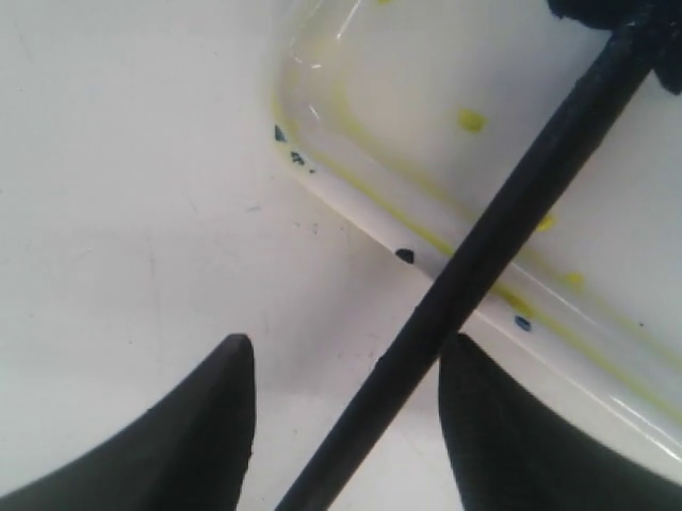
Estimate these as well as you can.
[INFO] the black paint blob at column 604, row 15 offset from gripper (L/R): right: 0.069m
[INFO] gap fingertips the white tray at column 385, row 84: 0.083m
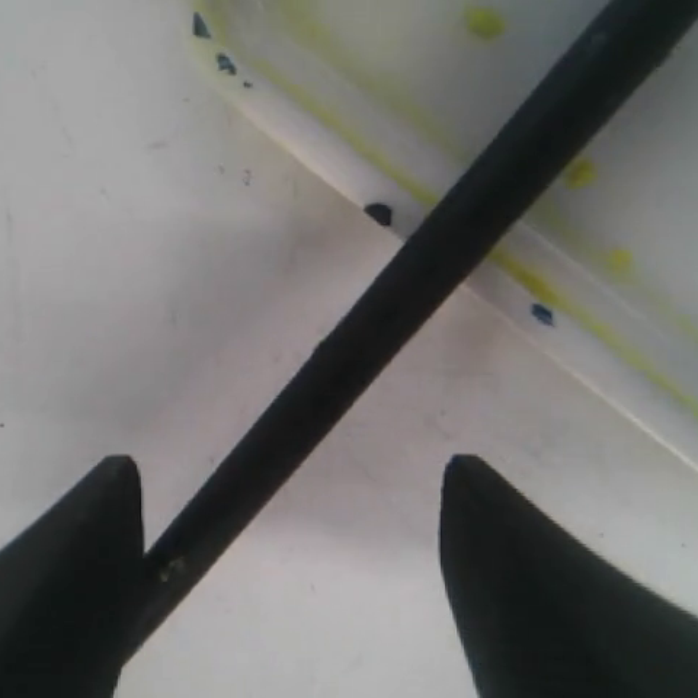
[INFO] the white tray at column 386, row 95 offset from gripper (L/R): right: 0.019m
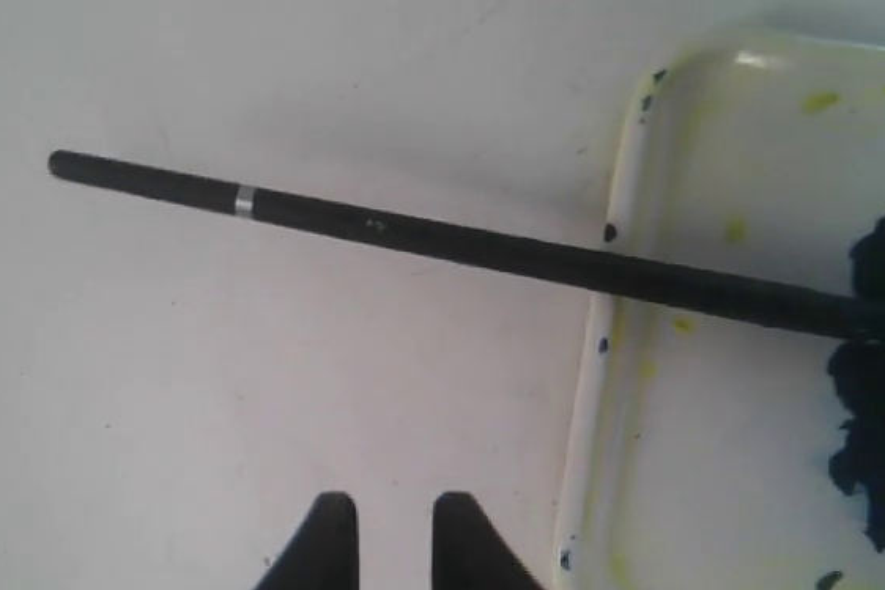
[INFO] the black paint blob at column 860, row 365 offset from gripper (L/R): right: 0.146m
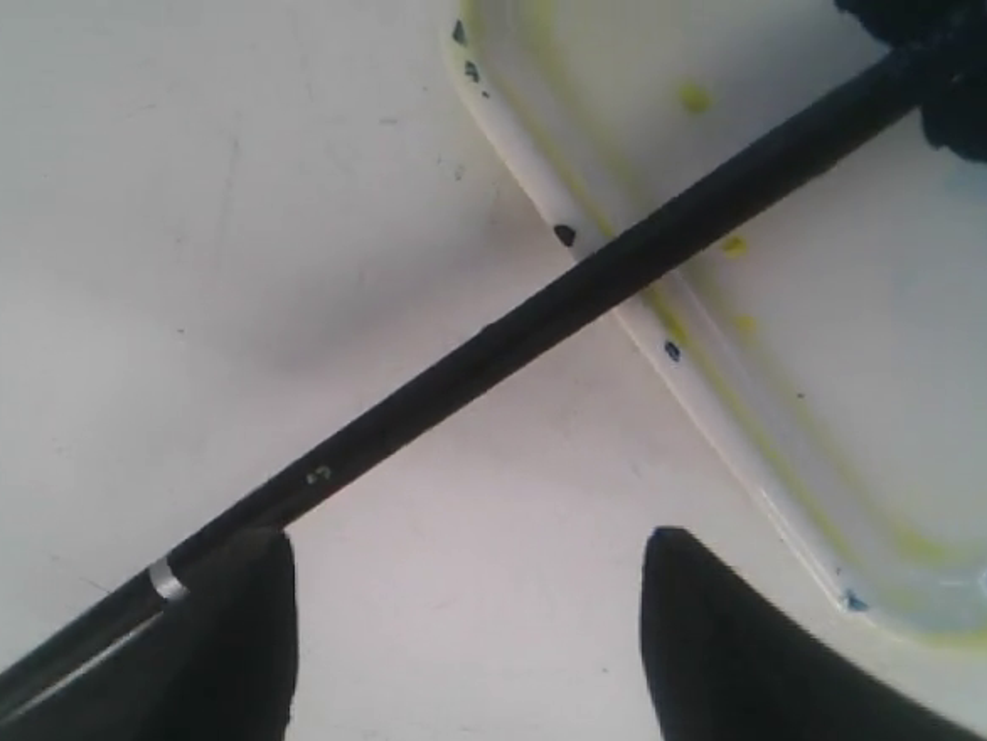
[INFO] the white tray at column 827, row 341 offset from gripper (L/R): right: 0.080m
